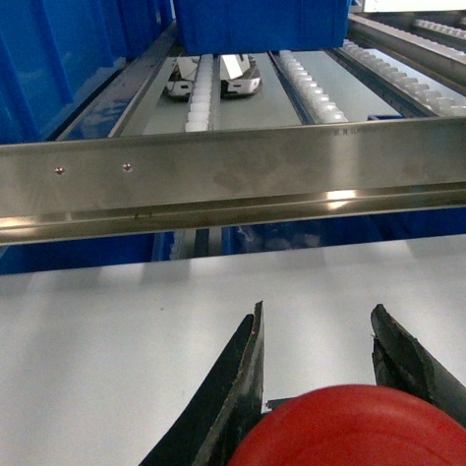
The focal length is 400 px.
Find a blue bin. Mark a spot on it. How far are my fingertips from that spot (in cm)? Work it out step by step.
Where the fingertips would meet: pixel (315, 331), depth: about 10.0 cm
Blue bin: pixel (216, 25), depth: about 73.9 cm
Ahead = object depth - fingertip depth = 73.9 - 10.0 = 63.9 cm
Right of the fingertips: about -12.7 cm
Down from the fingertips: about -42.6 cm
Distance = sqrt(ahead^2 + right^2 + down^2) = sqrt(63.9^2 + (-12.7)^2 + (-42.6)^2) = 77.8 cm
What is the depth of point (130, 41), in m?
0.686
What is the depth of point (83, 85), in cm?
47.6
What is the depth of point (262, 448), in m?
0.074
